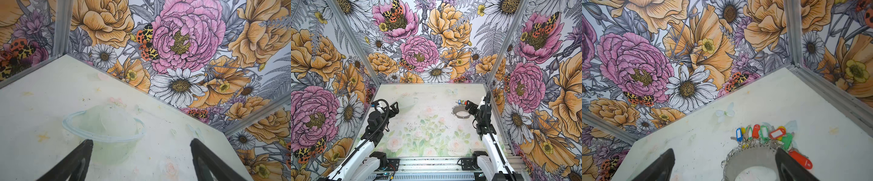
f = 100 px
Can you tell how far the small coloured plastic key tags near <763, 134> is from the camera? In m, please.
0.320 m
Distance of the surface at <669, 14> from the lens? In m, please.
0.388 m
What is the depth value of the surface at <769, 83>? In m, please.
0.465 m
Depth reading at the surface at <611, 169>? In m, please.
0.642 m
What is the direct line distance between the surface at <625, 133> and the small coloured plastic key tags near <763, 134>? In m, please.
0.974 m
